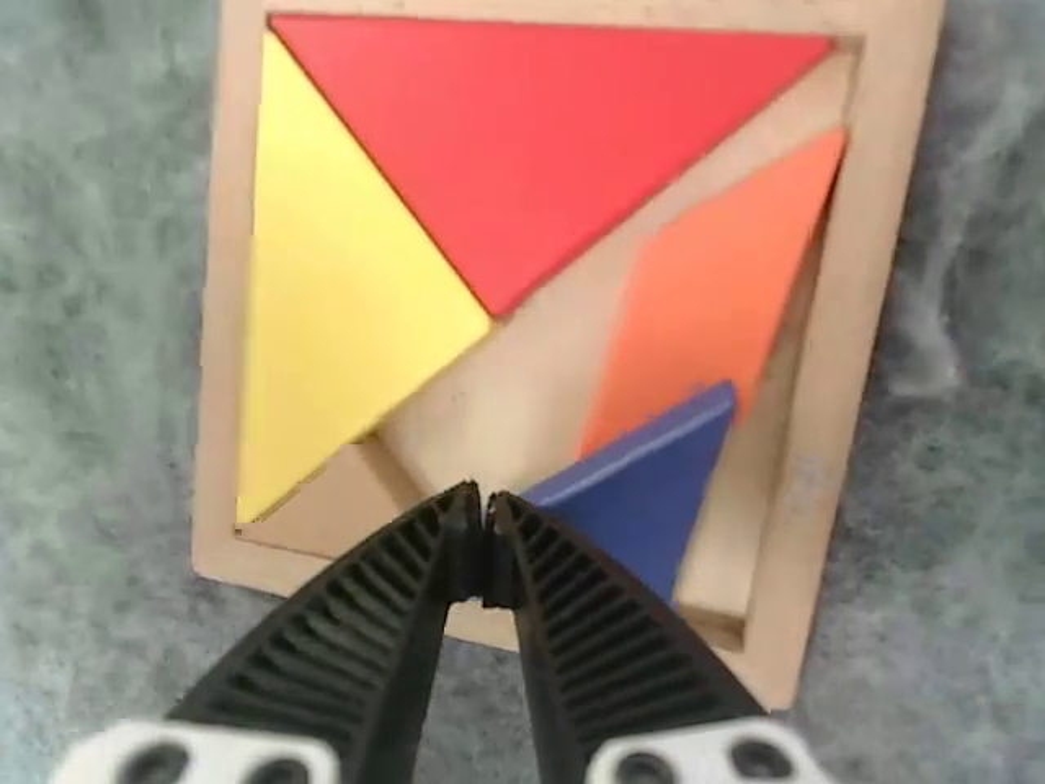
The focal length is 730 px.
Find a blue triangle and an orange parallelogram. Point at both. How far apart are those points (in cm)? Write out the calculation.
Blue triangle: pixel (645, 481), depth ~ 12.0 cm
Orange parallelogram: pixel (720, 285), depth ~ 12.1 cm
Offset in the image plane ~ 3.4 cm
Depth offset = 12.1 - 12.0 = 0.1 cm
Straight-line distance = sqrt(offset in the image plane**2 + depth offset**2) = sqrt(3.4**2 + 0.1**2) = 3.4 cm
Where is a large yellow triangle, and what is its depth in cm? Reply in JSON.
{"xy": [335, 312], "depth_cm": 13.9}
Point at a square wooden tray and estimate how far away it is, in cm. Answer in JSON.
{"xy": [848, 325], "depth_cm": 11.8}
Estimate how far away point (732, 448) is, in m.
0.131
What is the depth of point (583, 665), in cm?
8.8
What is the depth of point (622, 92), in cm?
12.0
